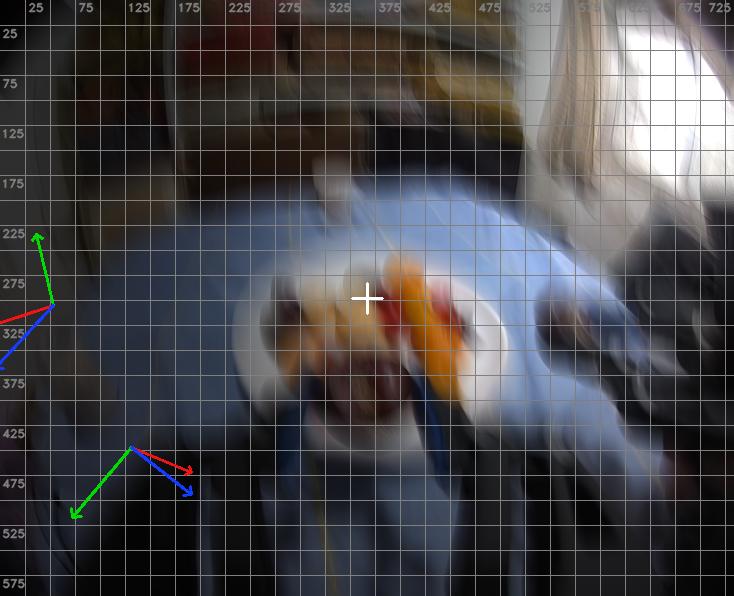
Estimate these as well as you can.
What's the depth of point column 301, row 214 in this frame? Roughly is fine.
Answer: It's about 541 millimetres away.
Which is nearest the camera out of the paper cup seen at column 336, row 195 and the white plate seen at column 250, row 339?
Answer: The closer one is the white plate.
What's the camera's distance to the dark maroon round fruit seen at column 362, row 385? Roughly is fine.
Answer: Its depth is about 108 millimetres.
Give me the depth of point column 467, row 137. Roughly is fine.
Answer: Close to 1226 millimetres.
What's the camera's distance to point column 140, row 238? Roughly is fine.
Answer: The depth is 468 millimetres.
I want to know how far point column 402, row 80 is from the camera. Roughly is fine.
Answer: 1056 millimetres, roughly.
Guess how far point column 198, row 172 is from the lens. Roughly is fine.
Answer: 1028 millimetres from the camera.
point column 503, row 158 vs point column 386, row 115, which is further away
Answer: Farther: point column 503, row 158
